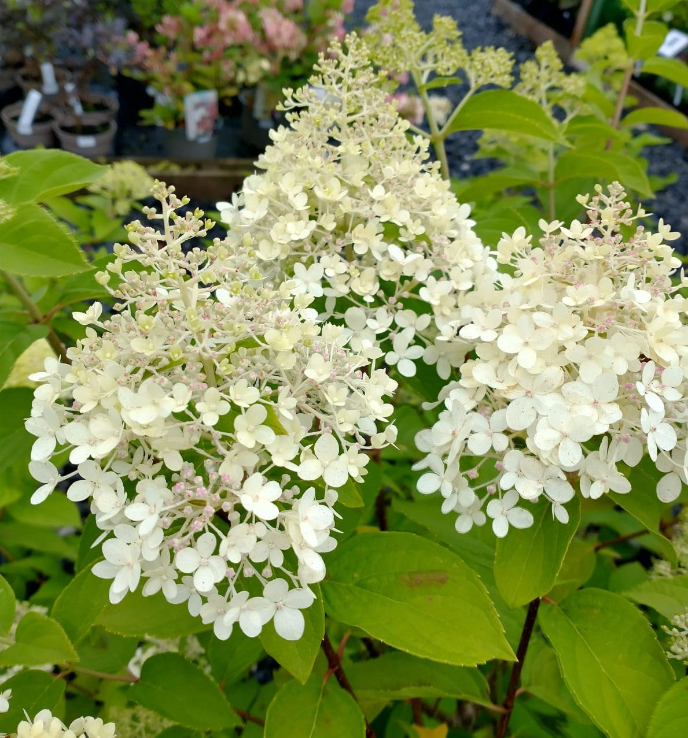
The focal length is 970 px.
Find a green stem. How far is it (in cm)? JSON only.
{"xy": [434, 125], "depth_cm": 57.5}
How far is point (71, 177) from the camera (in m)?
0.47
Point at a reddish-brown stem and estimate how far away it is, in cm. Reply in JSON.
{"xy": [619, 540], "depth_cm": 58.6}
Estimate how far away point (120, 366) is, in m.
0.37
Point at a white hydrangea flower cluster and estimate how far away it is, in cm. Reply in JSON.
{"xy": [207, 427], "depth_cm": 38.1}
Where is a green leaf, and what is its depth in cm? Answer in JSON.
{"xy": [414, 599], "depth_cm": 40.0}
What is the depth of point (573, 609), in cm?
43.7
